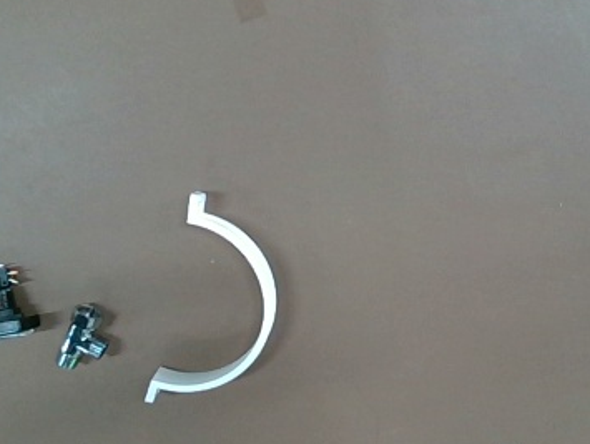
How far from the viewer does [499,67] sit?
1.709ft

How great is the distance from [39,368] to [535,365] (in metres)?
0.454

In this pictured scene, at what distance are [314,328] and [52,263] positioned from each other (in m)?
0.242

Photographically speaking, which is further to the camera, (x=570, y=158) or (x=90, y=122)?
(x=90, y=122)

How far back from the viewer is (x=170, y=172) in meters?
0.568

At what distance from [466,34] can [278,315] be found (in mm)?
290

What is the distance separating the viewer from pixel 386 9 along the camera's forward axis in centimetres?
52.4

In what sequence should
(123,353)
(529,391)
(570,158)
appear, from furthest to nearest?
(123,353)
(529,391)
(570,158)

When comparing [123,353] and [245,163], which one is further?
[123,353]

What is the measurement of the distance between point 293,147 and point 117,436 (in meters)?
0.318

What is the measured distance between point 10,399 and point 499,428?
454mm

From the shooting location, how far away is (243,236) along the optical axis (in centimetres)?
56.1

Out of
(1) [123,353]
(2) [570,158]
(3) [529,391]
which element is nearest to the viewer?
(2) [570,158]

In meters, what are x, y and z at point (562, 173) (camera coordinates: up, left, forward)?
(0.041, -0.227, 0.529)

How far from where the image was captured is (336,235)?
56.0 centimetres

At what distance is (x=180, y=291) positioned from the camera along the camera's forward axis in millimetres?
585

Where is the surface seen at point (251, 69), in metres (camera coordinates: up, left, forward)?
(0.128, 0.035, 0.545)

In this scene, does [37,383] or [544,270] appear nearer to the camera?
[544,270]

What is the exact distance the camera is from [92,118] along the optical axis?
0.568 m

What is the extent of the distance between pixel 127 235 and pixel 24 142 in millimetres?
119

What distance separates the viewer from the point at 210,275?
0.579 meters

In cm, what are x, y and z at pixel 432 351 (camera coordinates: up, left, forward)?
(-11.6, -12.4, 56.8)

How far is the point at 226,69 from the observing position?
547 millimetres
